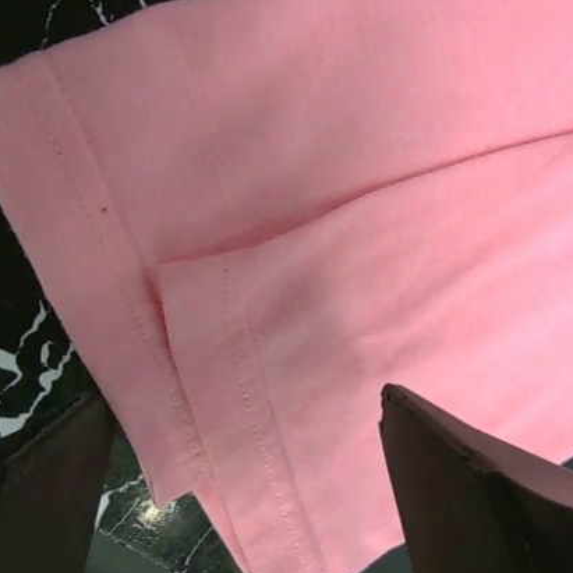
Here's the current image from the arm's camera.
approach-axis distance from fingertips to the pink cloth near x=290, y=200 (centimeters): 3.9
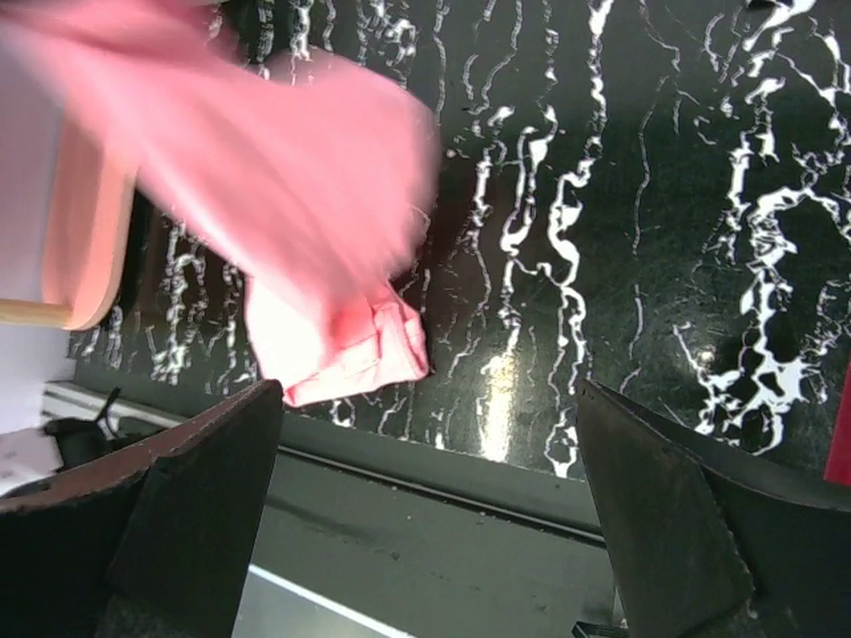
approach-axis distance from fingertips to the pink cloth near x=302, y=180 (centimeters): 15.6
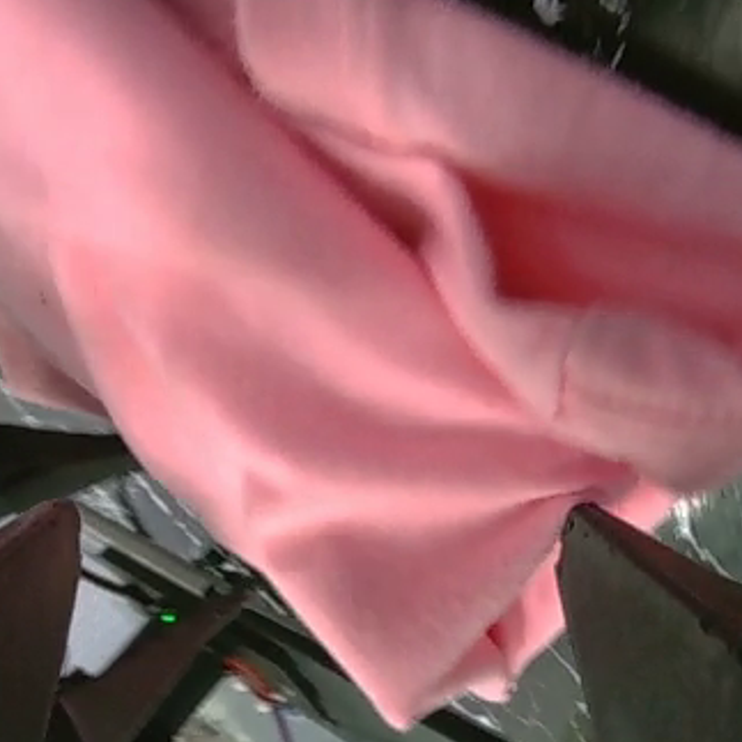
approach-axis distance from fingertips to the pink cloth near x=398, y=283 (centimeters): 1.5
